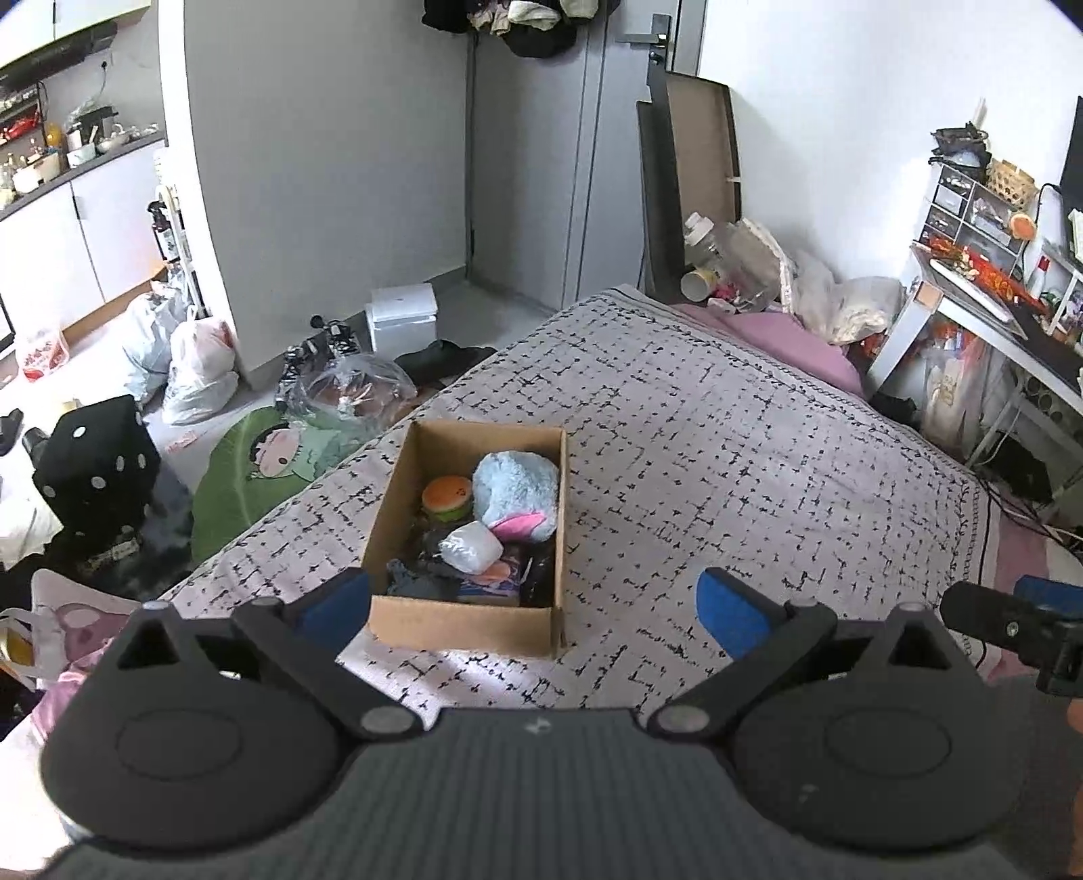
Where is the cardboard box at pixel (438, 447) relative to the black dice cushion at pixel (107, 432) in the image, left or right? Right.
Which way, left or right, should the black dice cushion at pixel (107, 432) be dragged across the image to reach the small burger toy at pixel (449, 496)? Right.
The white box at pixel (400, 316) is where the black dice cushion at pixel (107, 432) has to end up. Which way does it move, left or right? Right.
